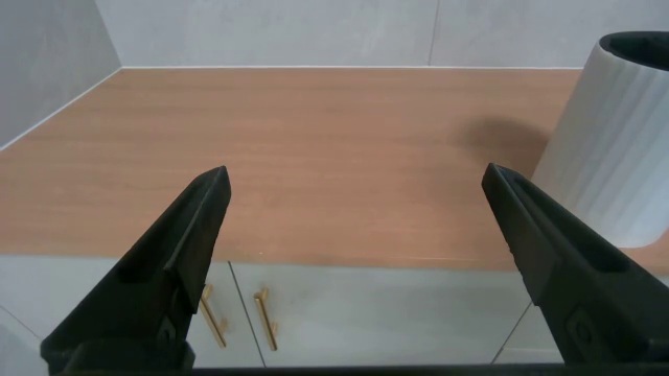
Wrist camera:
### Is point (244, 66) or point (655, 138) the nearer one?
Point (655, 138).

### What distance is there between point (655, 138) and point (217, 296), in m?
Approx. 0.489 m.

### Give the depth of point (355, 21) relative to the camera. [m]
Approx. 0.753 m.

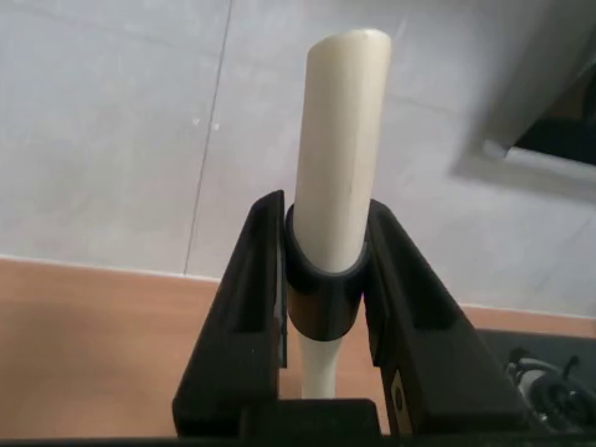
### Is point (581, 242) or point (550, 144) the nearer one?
Point (550, 144).

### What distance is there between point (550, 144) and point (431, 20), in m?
Approx. 0.237 m.

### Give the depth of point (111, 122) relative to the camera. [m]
Approx. 0.555 m.

